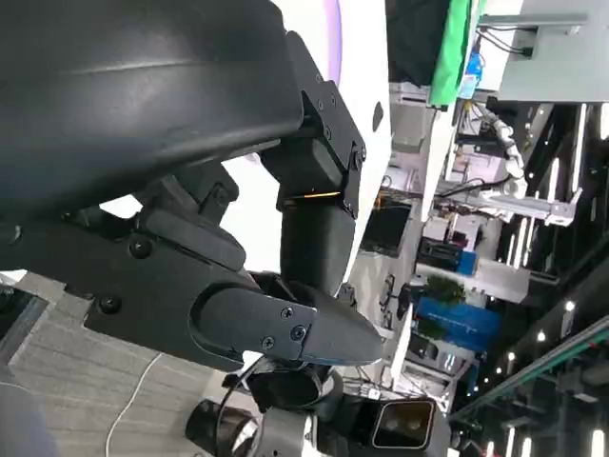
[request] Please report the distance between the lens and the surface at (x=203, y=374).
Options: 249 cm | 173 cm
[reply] 173 cm
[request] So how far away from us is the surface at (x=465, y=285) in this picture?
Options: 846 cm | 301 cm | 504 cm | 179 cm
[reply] 504 cm
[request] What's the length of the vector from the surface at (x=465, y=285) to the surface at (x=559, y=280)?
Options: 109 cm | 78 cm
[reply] 109 cm
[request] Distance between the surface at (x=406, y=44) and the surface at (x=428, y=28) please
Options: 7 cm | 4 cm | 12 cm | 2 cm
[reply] 7 cm
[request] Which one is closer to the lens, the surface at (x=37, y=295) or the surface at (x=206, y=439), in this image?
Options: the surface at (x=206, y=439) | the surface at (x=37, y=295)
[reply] the surface at (x=37, y=295)
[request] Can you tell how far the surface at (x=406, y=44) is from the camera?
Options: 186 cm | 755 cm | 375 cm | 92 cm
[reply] 92 cm
